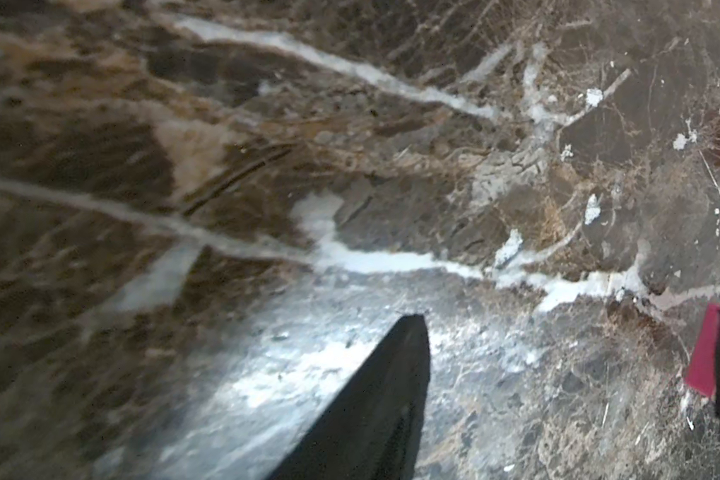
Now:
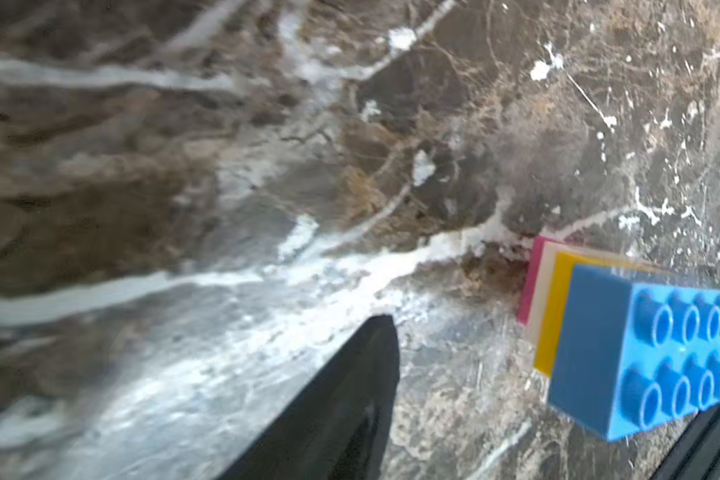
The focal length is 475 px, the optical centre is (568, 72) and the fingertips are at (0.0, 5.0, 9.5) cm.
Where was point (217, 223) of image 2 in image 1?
[465, 222]
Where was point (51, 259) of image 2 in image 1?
[376, 226]
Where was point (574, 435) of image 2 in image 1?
out of view
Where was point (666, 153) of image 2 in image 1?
out of view
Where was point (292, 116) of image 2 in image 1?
[521, 146]
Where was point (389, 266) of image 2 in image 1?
[560, 291]
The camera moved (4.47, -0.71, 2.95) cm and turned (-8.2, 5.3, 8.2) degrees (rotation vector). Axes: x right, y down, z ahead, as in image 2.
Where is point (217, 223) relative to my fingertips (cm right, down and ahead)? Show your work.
Same point in image 1: (465, 222)
Lens distortion: small
Corrected for the turn = (465, 222) rotated by (8.2, -5.3, -8.2) degrees = (440, 169)
Shift in x = 440 - 217 = 223 px
Pixels from centre = 440 - 568 = -128 px
Depth = (focal length * move right - pixels from centre * move ahead) / shift = (475 * 4.47 - (-128) * 2.95) / 223 = (2123.25 - (-377.6)) / 223 = 2500.85 / 223 = 11.2 cm
Right of the camera ~ -8.3 cm
Down from the camera ~ 3.3 cm
Offset = (right, down, depth) - fingertips = (-8.3, 3.3, 11.2) - (0.0, 5.0, 9.5) = (-8.3, -1.7, 1.7) cm
Between the fingers? no
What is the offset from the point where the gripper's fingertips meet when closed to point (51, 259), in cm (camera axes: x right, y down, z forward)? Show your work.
Same point in image 1: (376, 226)
Lens distortion: small
Corrected for the turn = (376, 226) rotated by (8.2, -5.3, -8.2) degrees = (351, 187)
Shift in x = 351 - 51 = 300 px
Pixels from centre = 351 - 568 = -217 px
Depth = (focal length * move right - pixels from centre * move ahead) / shift = (475 * 4.47 - (-217) * 2.95) / 300 = (2123.25 - (-640.15)) / 300 = 2763.4 / 300 = 9.2 cm
Right of the camera ~ -10.1 cm
Down from the camera ~ 3.4 cm
Offset = (right, down, depth) - fingertips = (-10.1, 3.4, 9.2) - (0.0, 5.0, 9.5) = (-10.1, -1.6, -0.3) cm
Between the fingers? no
